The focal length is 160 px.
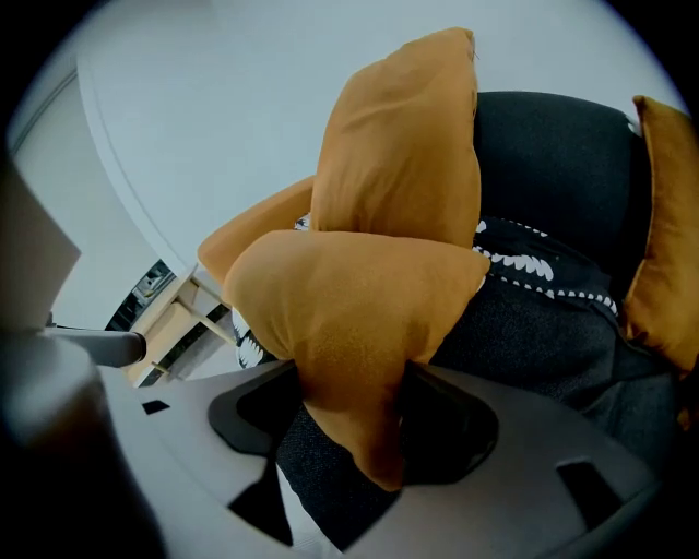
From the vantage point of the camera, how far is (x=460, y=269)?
10.3 centimetres

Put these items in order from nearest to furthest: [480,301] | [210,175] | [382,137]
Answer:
[480,301] < [382,137] < [210,175]

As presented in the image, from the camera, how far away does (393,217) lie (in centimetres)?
20.7

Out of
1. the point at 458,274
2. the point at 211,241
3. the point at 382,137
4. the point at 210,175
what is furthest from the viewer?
the point at 210,175

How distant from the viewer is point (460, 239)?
0.552 feet

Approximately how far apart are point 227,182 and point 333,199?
3.170 feet

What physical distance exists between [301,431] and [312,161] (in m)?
1.075

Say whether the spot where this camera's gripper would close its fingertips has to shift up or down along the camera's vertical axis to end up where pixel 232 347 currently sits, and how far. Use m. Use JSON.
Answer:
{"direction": "down", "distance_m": 0.338}

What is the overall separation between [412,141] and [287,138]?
1.009m

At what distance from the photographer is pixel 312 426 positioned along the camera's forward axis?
142mm

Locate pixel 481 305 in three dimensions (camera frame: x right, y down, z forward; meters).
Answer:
(0.153, 0.030, 0.163)

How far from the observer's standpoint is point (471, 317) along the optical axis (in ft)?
0.524

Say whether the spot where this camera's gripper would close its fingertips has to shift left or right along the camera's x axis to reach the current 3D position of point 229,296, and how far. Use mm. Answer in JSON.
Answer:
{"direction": "left", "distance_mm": 137}

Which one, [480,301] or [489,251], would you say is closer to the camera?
[480,301]

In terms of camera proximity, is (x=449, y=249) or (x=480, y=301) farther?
(x=480, y=301)

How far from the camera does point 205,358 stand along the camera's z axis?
79.9 cm

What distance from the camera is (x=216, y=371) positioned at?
27.66 inches

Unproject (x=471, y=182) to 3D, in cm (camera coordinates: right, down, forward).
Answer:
(13.8, -11.1, 14.8)

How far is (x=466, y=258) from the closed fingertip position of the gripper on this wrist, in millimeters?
116

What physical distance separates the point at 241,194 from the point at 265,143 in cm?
36.1

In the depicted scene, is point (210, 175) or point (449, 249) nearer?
point (449, 249)

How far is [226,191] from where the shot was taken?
31.42 inches

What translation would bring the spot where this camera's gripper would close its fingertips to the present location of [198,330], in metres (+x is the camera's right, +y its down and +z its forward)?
(-1.144, 0.329, 0.861)

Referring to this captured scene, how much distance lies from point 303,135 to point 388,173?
32.66 inches

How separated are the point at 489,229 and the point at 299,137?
38.37 inches

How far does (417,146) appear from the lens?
162 mm

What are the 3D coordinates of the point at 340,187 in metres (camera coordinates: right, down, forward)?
(-0.017, -0.164, 0.271)
